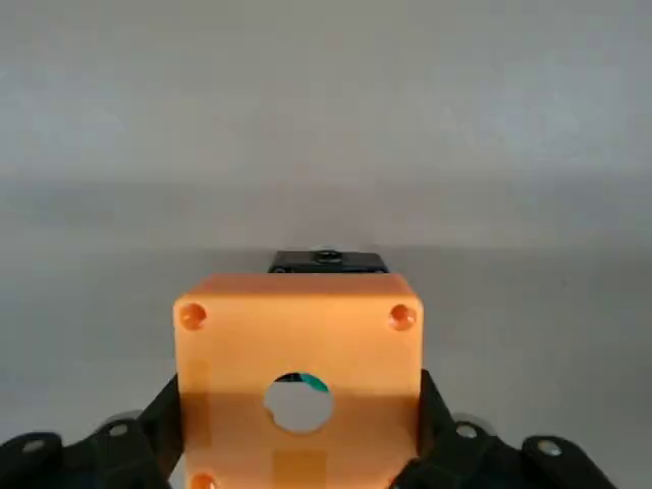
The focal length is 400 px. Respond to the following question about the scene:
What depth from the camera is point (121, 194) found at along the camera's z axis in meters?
0.25

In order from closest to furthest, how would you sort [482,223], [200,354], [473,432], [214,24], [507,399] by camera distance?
[473,432] < [200,354] < [214,24] < [482,223] < [507,399]

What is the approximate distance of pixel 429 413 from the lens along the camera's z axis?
0.362 ft

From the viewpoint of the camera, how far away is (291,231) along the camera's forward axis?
0.26 meters

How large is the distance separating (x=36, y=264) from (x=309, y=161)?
192 millimetres

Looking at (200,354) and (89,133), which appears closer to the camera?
(200,354)

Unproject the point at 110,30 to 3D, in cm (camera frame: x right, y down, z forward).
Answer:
(-12.6, -12.7, 22.6)

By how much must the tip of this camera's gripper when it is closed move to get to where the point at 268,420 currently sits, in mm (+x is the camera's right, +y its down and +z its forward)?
(-10, 2, -33)

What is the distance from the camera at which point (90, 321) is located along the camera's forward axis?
26.7cm

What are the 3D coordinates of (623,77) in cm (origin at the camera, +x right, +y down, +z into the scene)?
(17.9, -10.4, 23.6)

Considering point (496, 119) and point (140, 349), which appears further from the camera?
point (140, 349)

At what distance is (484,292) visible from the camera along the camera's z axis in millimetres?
267

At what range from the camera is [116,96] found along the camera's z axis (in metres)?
0.23

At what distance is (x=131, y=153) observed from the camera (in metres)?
0.24

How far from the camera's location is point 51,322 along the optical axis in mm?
267

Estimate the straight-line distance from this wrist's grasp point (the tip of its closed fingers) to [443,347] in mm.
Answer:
150

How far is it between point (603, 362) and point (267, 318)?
0.28 meters

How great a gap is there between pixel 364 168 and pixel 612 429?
269mm

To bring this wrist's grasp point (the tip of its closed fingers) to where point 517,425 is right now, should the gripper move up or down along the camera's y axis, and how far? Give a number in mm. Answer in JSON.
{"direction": "down", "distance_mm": 79}

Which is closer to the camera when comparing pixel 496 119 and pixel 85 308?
pixel 496 119

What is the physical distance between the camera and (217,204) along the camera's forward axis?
0.25 meters

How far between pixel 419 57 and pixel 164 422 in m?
0.23

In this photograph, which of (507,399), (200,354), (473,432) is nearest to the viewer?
(473,432)

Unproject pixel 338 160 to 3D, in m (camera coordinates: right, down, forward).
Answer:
(0.007, -0.056, 0.245)

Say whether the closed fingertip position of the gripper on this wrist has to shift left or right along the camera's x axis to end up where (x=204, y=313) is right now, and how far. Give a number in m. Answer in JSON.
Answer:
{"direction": "left", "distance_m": 0.030}

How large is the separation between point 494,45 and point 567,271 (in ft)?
0.50

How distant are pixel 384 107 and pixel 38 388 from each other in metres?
0.30
